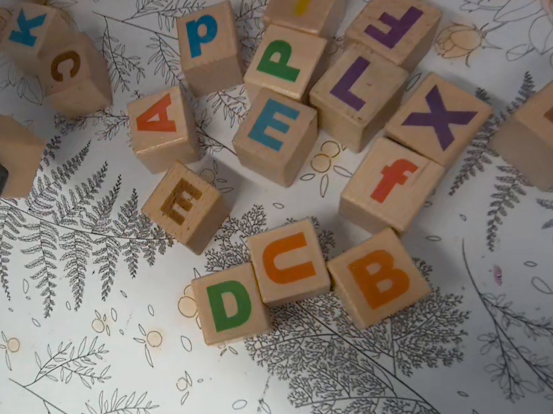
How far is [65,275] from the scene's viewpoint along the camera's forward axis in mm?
248

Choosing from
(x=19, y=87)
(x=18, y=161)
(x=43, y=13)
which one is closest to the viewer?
(x=18, y=161)

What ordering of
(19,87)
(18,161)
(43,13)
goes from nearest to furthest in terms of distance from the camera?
1. (18,161)
2. (43,13)
3. (19,87)

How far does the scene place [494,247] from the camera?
239 millimetres

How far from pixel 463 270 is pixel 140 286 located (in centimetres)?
15.4

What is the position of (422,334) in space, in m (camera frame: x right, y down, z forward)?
(0.062, 0.055, 0.231)

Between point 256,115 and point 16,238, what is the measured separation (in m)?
0.16

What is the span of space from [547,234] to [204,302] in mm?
149

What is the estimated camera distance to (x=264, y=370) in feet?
0.75

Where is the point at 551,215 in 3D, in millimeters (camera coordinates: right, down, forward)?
(112, 6, 241)

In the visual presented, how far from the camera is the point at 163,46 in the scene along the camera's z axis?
0.919 feet

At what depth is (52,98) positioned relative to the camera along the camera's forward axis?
247 mm

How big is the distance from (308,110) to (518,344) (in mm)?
129

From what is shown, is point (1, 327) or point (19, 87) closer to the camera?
point (1, 327)

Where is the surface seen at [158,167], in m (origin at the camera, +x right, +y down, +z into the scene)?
(-0.066, -0.021, 0.254)

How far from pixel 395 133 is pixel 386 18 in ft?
0.17

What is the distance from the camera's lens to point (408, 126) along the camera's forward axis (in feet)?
0.74

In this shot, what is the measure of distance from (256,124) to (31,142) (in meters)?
0.11

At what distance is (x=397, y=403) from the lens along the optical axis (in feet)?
0.73

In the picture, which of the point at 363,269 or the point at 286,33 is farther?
the point at 286,33

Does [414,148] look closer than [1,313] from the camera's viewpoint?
Yes

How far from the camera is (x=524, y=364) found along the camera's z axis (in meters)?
0.23

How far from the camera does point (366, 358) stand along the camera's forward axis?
22.9 cm
